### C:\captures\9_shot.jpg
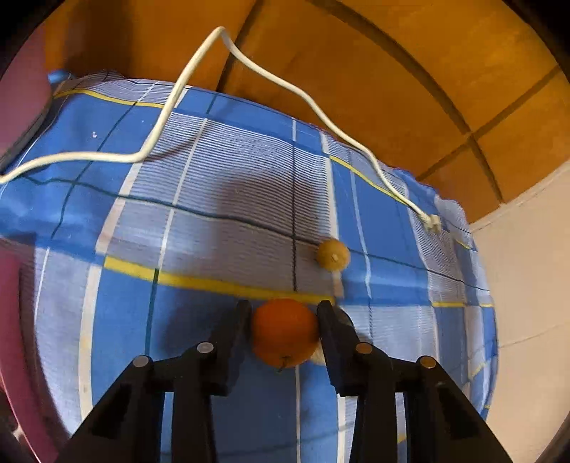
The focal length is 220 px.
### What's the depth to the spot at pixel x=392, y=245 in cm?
I'd estimate 23.3 cm.

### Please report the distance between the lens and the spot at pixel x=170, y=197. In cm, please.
13.0 cm or so.

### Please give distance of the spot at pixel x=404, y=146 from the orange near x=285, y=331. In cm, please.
About 34.6 cm, straight-line.

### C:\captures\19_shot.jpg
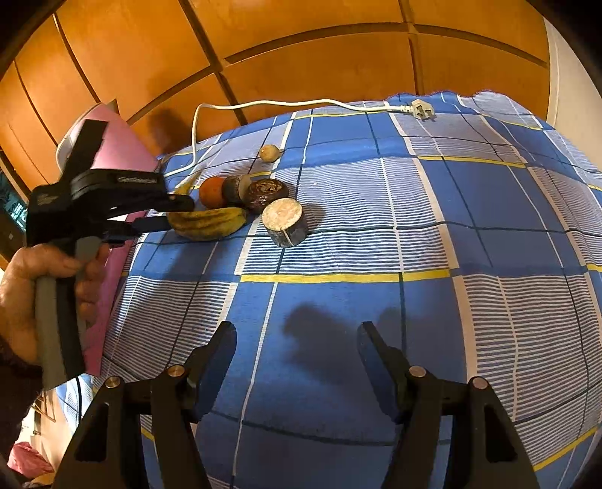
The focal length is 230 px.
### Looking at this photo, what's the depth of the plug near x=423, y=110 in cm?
About 25.5 cm from the camera.

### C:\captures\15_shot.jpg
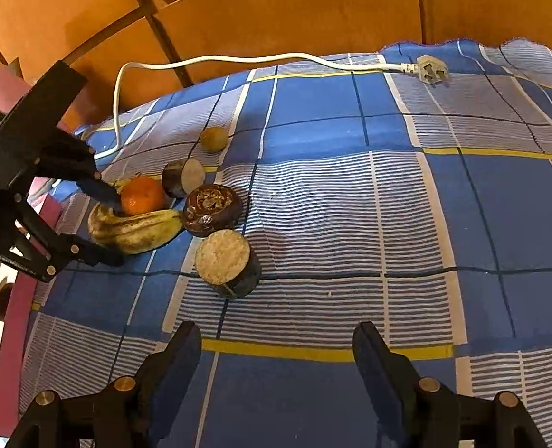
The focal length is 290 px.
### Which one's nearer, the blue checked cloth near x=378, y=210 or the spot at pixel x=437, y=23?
The blue checked cloth near x=378, y=210 is the nearer one.

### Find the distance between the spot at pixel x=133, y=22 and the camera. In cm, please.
It's 33.9 cm away.

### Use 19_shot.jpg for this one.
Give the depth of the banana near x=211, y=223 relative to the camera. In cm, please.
Roughly 21.8 cm from the viewpoint.

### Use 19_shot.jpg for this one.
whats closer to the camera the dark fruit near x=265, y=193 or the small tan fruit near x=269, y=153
The dark fruit, by the look of it.

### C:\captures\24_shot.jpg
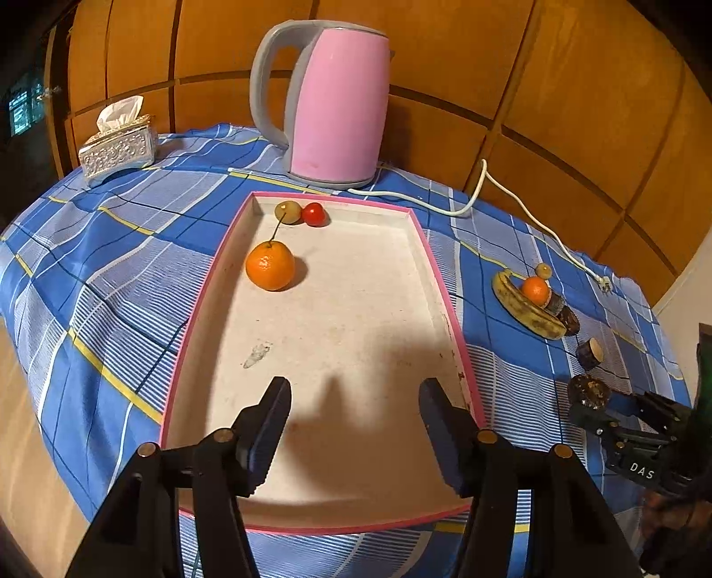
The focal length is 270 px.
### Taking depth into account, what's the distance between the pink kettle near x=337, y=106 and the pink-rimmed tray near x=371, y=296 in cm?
Looks like 23.9 cm.

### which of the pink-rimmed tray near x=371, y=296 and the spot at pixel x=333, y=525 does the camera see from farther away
The pink-rimmed tray near x=371, y=296 is the more distant one.

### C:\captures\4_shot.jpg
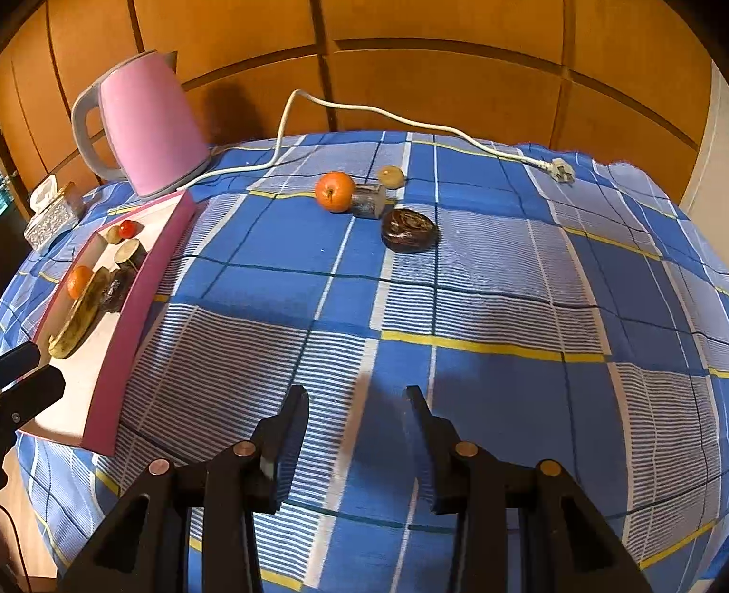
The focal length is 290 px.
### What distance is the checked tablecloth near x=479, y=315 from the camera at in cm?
I'd say 18.8 cm.

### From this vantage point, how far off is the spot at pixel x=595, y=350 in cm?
About 15.8 cm from the camera.

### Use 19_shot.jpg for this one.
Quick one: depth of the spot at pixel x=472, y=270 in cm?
About 13.1 cm from the camera.

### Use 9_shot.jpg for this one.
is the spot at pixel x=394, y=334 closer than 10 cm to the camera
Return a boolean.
false

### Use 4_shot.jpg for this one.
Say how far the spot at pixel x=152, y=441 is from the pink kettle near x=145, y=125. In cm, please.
I'd say 40.0 cm.

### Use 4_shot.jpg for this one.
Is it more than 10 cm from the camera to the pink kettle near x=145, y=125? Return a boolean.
true

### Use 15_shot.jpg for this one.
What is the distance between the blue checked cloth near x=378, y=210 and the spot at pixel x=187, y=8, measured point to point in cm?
roughly 39.2 cm

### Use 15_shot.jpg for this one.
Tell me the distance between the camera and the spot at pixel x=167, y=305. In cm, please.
Roughly 18.3 cm.

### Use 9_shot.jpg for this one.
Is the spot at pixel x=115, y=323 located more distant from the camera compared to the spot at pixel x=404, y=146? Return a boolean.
false

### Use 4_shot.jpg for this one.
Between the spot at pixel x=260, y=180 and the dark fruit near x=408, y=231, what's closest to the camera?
The dark fruit near x=408, y=231 is in front.

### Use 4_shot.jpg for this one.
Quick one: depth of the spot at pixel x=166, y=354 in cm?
I'd say 17.2 cm.

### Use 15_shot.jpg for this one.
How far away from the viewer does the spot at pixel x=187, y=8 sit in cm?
Close to 32.8 cm.

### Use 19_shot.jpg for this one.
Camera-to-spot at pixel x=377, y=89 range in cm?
The depth is 33.5 cm.

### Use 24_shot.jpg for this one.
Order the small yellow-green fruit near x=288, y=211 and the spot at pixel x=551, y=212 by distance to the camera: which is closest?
It looks like the small yellow-green fruit near x=288, y=211 is nearer.

